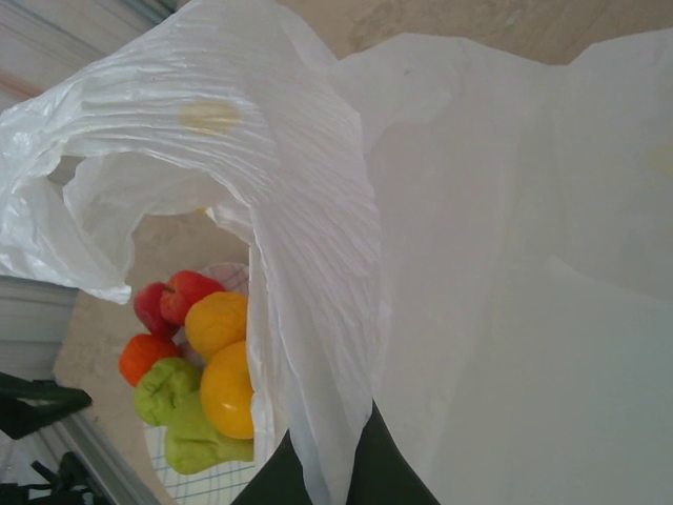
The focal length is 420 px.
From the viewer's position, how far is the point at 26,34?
0.634 meters

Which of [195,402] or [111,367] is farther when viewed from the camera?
[111,367]

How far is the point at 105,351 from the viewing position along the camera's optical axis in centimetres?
60.6

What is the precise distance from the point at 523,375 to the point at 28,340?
2.651 feet

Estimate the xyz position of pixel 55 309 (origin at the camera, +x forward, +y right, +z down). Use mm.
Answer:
(746, -506, 109)

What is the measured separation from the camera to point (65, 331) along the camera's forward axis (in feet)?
2.313

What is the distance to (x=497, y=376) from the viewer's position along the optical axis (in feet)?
0.909

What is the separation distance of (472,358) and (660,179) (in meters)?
0.160

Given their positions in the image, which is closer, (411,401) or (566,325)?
(566,325)

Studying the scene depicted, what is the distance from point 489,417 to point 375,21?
0.386 meters

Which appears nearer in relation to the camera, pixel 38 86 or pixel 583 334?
pixel 583 334

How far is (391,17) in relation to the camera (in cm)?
41.6

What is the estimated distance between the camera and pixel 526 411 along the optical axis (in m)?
0.263

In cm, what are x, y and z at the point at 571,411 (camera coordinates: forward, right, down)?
(25.0, 14.4, 9.8)

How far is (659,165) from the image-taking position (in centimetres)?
24.8

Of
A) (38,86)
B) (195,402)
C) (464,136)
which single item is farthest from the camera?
(38,86)

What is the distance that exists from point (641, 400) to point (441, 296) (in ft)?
0.431

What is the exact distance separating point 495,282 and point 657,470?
5.27 inches

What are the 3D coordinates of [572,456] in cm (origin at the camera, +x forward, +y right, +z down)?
(24.4, 14.2, 12.2)

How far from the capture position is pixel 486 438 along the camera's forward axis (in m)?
0.271

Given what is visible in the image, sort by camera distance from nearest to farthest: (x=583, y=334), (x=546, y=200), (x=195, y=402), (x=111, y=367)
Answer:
(x=583, y=334), (x=546, y=200), (x=195, y=402), (x=111, y=367)

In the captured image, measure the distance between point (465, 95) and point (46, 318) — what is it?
0.783m

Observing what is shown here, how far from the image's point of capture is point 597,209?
0.263 meters
